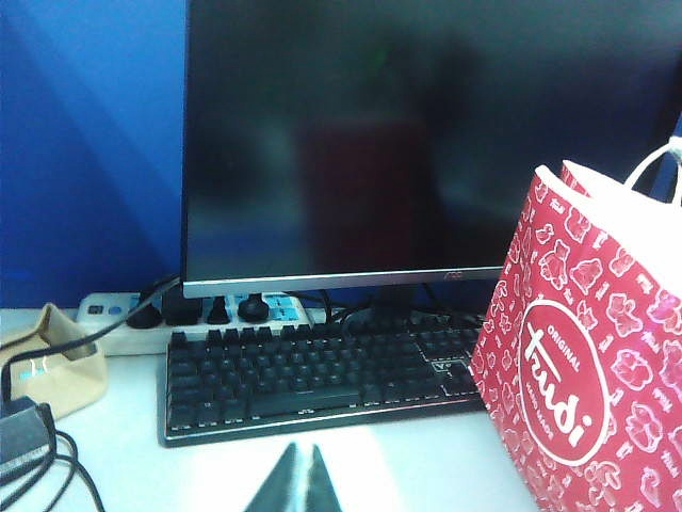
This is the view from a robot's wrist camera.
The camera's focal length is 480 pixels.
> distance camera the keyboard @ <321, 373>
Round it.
~53 cm
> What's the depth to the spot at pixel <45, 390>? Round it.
~46 cm
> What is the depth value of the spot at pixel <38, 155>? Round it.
~56 cm
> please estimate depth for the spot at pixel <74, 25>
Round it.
~51 cm
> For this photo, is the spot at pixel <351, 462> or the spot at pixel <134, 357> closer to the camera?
The spot at pixel <351, 462>
